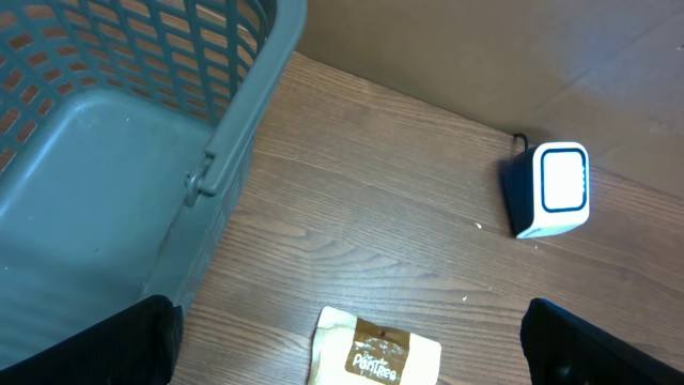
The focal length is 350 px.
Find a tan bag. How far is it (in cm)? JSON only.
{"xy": [367, 353], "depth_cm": 40.8}
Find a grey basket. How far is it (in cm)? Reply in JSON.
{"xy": [139, 79], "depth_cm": 40.9}
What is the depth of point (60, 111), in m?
0.408
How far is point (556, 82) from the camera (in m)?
0.453
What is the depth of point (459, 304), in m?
0.463
